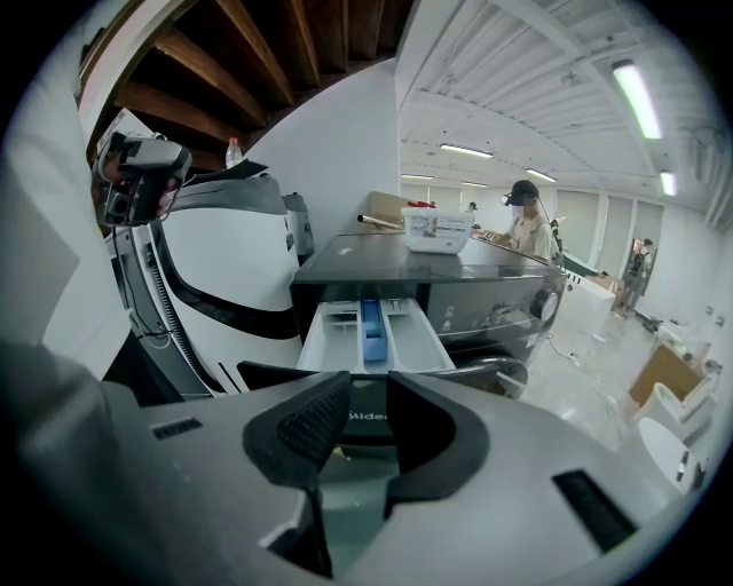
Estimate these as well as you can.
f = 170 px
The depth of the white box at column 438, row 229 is 35.0 centimetres.
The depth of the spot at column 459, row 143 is 262.1 centimetres.
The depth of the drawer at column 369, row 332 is 21.2 centimetres.
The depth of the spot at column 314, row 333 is 20.5 centimetres.
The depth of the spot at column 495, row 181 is 397.6 centimetres.
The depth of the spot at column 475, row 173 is 374.1 centimetres.
